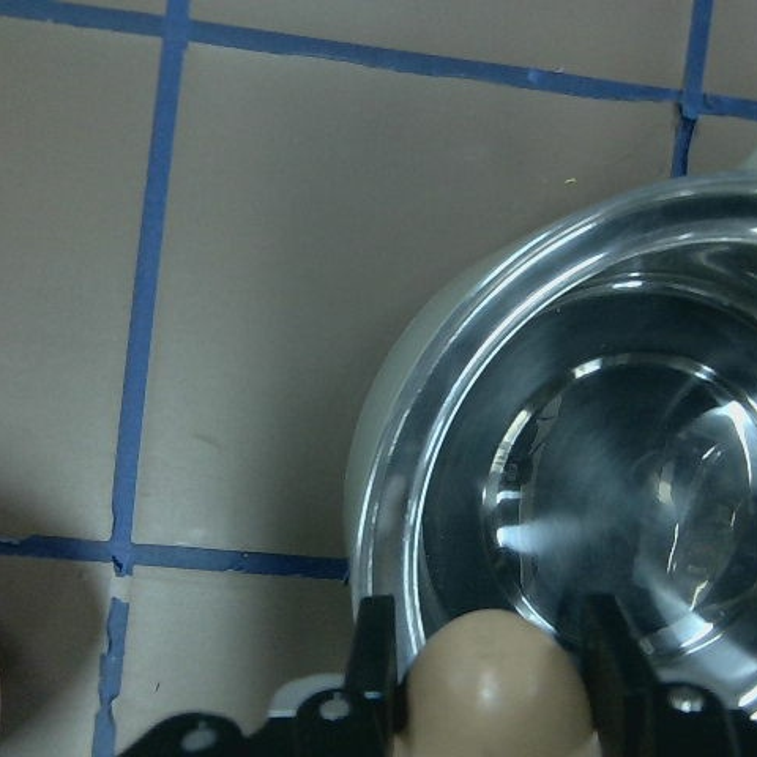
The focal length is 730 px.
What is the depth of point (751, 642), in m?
0.315
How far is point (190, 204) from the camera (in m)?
0.334
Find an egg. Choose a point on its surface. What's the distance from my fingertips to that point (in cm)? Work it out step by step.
Where the fingertips would meet: pixel (486, 643), depth ≈ 16.0 cm
Egg: pixel (494, 689), depth ≈ 14.1 cm
Ahead = object depth - fingertip depth = 14.1 - 16.0 = -1.9 cm
Right of the fingertips ≈ 0.0 cm
Down from the fingertips ≈ 0.2 cm
Total distance = sqrt(ahead^2 + right^2 + down^2) = sqrt((-1.9)^2 + 0.0^2 + 0.2^2) = 1.9 cm
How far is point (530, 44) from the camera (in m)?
0.347
